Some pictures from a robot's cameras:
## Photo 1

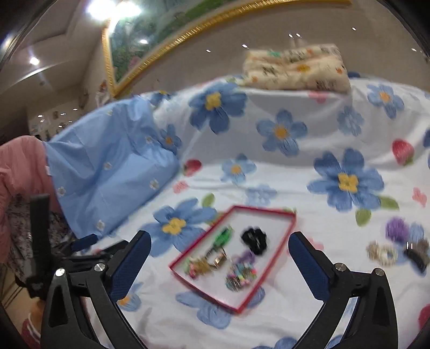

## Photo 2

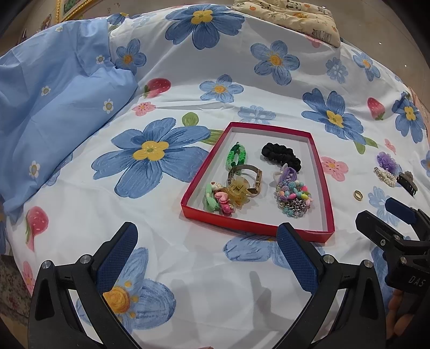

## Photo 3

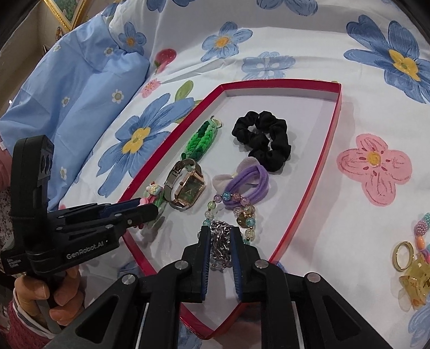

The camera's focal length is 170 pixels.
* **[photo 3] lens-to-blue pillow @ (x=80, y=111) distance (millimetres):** 430
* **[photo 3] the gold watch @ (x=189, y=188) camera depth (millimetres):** 180
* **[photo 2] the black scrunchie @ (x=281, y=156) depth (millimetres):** 299
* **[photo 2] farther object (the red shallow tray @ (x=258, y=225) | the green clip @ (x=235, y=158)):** green clip
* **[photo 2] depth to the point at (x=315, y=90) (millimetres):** 441
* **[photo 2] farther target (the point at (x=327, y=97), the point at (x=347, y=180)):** point at (x=327, y=97)
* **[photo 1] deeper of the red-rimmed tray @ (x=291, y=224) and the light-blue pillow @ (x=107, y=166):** light-blue pillow
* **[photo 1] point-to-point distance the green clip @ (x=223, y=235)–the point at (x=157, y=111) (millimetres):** 792
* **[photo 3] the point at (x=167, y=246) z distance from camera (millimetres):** 166
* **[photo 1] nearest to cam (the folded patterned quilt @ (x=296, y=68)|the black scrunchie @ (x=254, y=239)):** black scrunchie
